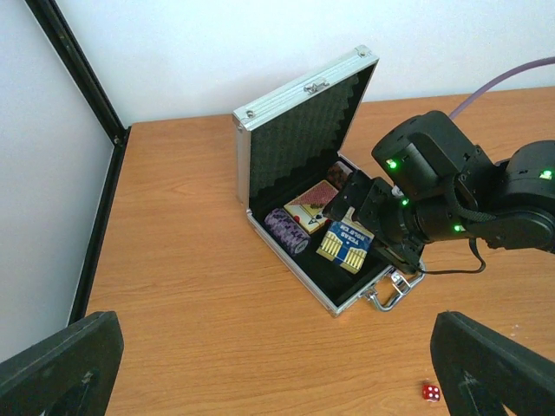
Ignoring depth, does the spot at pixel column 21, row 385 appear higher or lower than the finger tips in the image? lower
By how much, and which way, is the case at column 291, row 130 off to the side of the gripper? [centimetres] right 2.0 centimetres
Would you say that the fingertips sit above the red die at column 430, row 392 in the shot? yes
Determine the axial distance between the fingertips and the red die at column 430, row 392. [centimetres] 20.5 centimetres
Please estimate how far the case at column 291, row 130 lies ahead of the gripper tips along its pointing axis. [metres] 0.383 metres
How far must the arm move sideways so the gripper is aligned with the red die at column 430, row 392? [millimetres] right 186 millimetres
